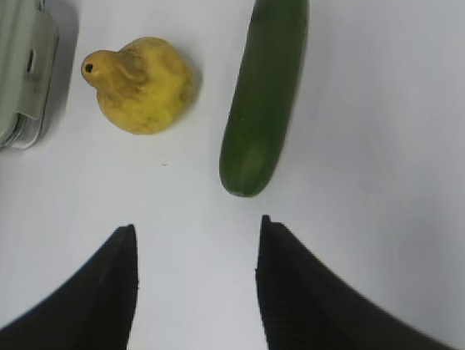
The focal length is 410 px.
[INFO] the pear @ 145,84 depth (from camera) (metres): 0.28
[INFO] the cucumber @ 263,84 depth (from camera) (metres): 0.29
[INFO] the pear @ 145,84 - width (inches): 3
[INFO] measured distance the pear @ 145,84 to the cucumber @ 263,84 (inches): 3
